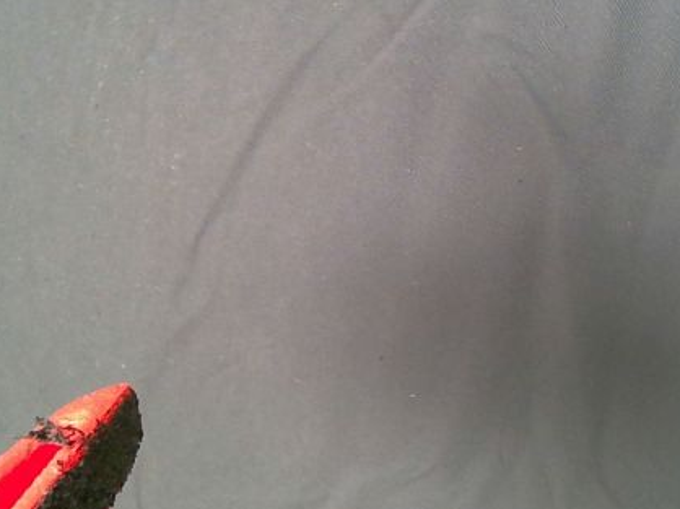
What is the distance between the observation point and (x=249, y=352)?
258 mm

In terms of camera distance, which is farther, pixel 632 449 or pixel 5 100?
pixel 632 449

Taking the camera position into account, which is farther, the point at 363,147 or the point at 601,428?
the point at 601,428

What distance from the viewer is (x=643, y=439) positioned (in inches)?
10.14

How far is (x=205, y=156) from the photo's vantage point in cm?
23.6

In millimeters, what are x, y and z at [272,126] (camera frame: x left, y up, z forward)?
(25, 47, 232)

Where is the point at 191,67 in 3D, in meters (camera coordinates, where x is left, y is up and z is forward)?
(0.053, 0.067, 0.228)

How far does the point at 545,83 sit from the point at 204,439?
0.199 meters

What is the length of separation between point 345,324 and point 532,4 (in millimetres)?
140

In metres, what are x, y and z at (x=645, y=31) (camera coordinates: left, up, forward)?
(-0.110, 0.081, 0.215)

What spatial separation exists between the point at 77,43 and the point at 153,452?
16.6 cm

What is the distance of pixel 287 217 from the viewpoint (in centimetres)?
24.1

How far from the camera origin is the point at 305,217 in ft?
0.790

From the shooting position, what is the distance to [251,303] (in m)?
0.251

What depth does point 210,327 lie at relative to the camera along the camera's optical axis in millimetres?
255

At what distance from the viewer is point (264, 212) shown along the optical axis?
24.1cm

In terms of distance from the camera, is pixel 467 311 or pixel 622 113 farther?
pixel 467 311

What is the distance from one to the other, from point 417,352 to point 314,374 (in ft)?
0.141

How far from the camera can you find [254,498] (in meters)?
0.277

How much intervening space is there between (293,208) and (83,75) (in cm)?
8.9

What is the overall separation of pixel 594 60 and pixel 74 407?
0.204m
